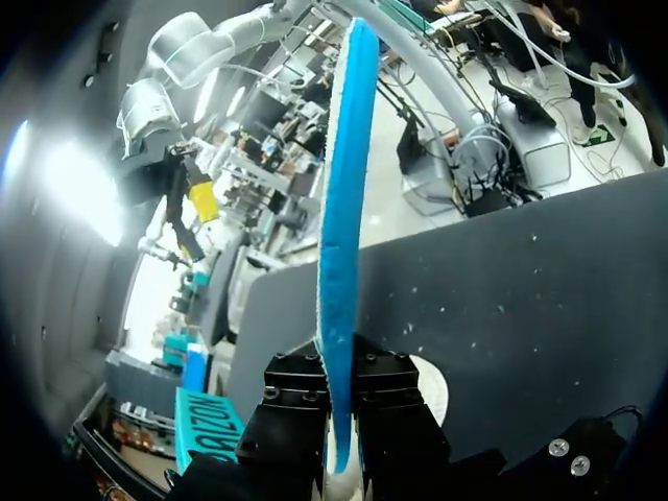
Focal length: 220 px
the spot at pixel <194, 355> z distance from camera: 104 centimetres.
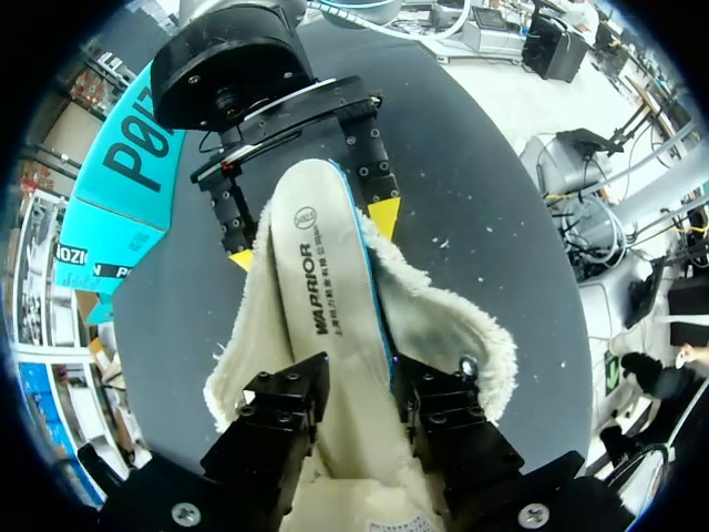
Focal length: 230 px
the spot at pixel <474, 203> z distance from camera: 16 centimetres.
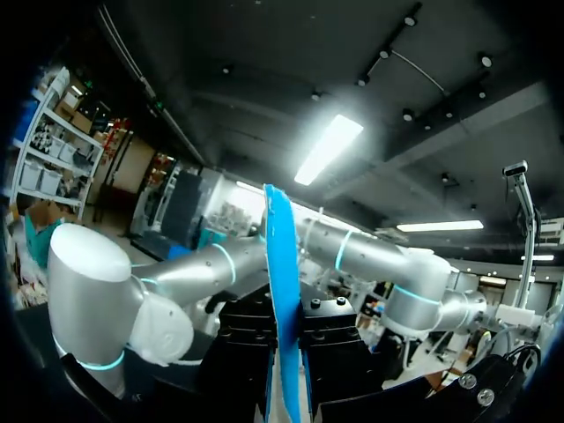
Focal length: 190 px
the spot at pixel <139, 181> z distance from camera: 309 centimetres.
